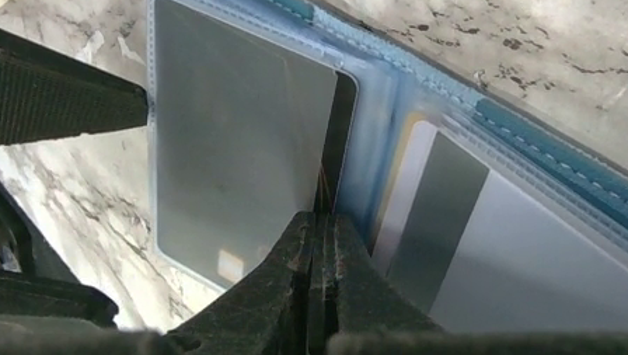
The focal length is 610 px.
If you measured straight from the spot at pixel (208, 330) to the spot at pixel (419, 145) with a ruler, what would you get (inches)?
About 2.4 inches.
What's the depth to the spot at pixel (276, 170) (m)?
About 0.151 metres.
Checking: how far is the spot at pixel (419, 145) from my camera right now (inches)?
About 4.8 inches.
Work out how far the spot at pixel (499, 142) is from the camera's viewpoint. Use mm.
About 108 millimetres.
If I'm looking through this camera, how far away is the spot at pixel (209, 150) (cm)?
About 16.3 centimetres.
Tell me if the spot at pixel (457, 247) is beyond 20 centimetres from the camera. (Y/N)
N.
